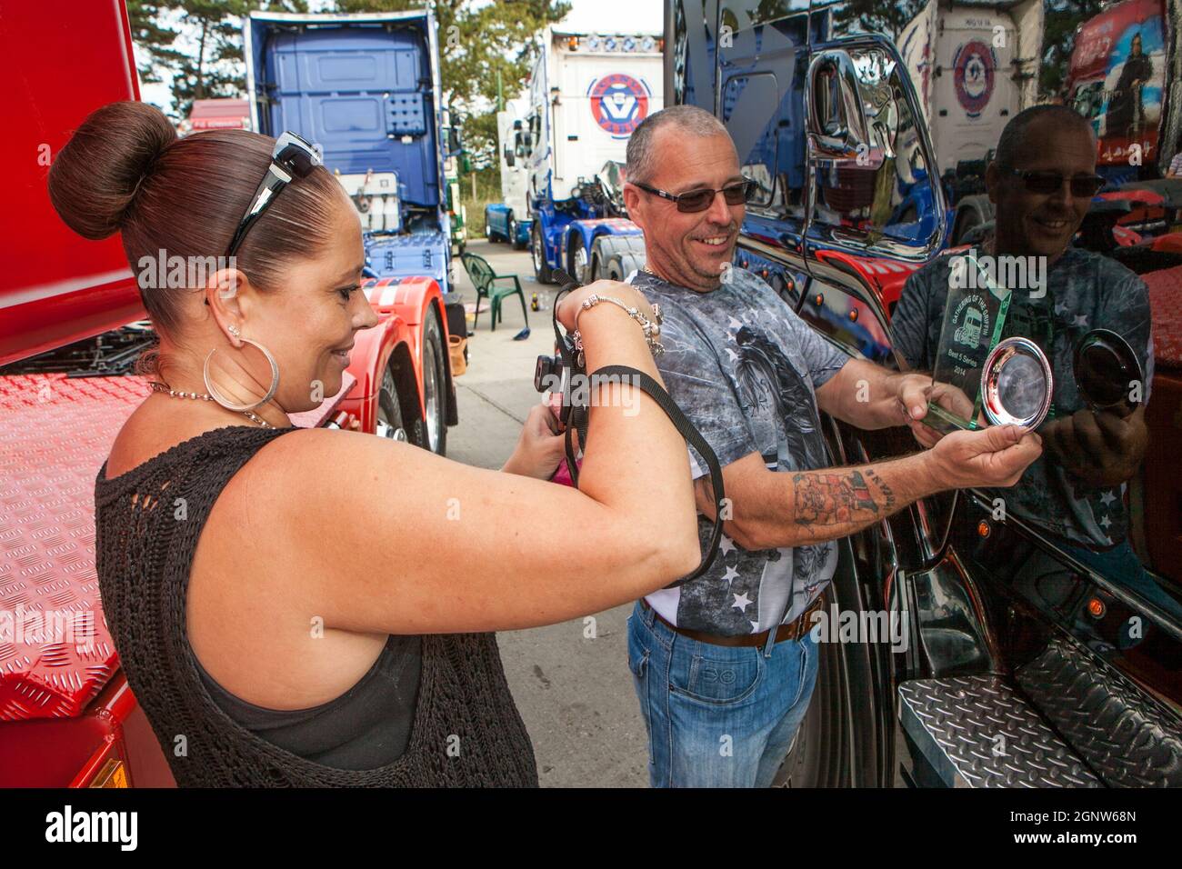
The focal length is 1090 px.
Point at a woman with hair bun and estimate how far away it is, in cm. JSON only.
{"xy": [332, 523], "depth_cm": 80.1}
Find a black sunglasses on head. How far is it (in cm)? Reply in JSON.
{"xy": [276, 180], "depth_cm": 91.5}
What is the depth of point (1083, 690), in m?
1.11
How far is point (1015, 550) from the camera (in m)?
1.19
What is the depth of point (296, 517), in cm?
80.9
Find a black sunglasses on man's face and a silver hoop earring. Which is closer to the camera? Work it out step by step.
Black sunglasses on man's face: at (705, 195), depth ≈ 134.5 cm
Silver hoop earring: at (263, 398), depth ≈ 93.3 cm
Comparison: 93.3 < 134.5
Answer: silver hoop earring
